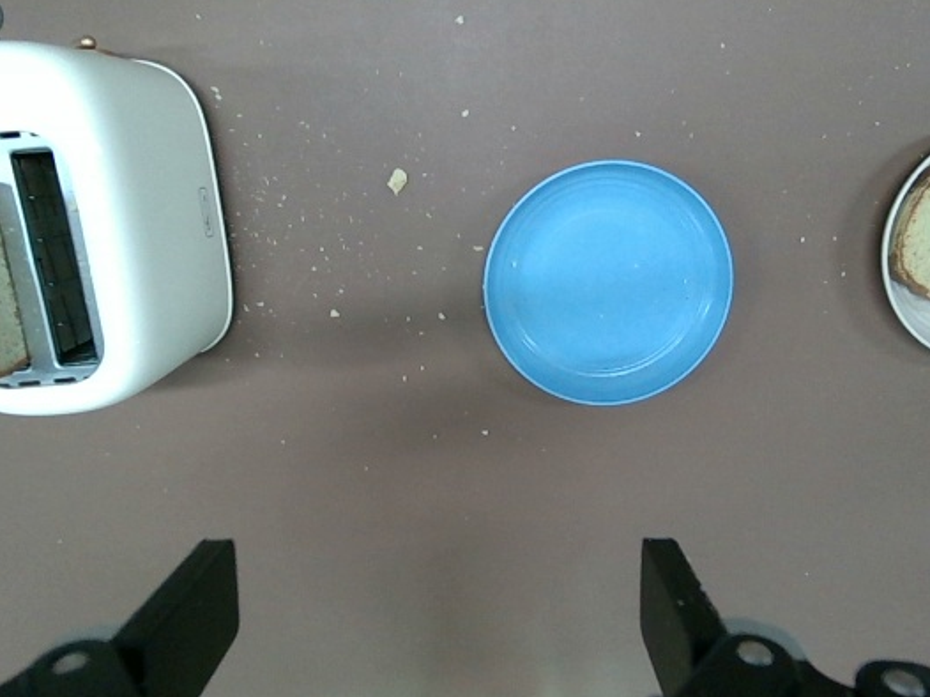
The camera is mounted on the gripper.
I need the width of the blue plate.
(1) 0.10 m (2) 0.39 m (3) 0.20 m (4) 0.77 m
(3)

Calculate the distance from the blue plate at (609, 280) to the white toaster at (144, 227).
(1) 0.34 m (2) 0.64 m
(1)

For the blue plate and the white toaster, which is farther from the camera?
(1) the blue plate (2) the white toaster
(1)

